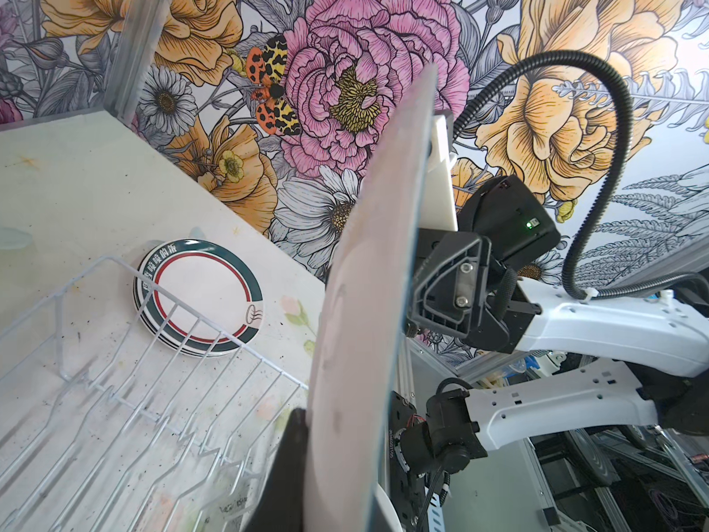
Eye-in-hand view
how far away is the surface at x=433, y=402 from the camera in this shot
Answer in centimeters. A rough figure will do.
49 centimeters, roughly.
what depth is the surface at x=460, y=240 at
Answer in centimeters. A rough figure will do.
Maybe 20 centimeters.
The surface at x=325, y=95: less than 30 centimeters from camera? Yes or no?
No.
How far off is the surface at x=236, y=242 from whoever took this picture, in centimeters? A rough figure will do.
Approximately 55 centimeters.
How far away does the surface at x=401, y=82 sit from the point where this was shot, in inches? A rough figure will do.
Depth: 21 inches.
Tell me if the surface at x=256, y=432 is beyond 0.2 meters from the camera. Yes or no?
Yes.
